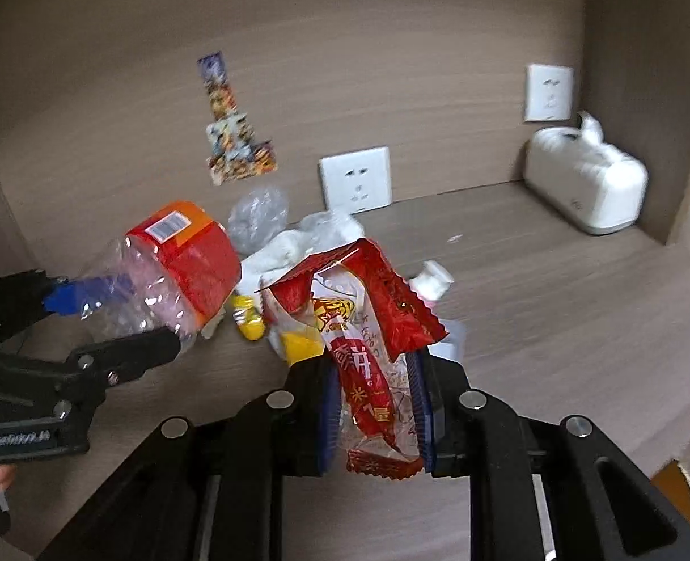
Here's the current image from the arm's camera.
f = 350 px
- Which object has the greater depth, the spot at <486, 408> or the spot at <308, 501>? Reply in plain English.
- The spot at <308, 501> is further away.
- Report the depth value at the spot at <423, 256>. Reply in plain English.
- It's roughly 374 millimetres from the lens.
- In the actual world, the spot at <483, 380> is how far from the spot at <426, 77>? Reply in plain English.
- 341 millimetres
- Could you figure out which of the spot at <483, 380> and the spot at <147, 145> is farther away? Reply in plain English.
- The spot at <147, 145> is deeper.
- I want to know how far the spot at <423, 256> is from the spot at <308, 501>. Reply in plain English.
- Straight line: 272 millimetres.
- Estimate the distance that separates the spot at <604, 130> and the spot at <486, 408>. Reply in plain English.
- The distance is about 503 millimetres.
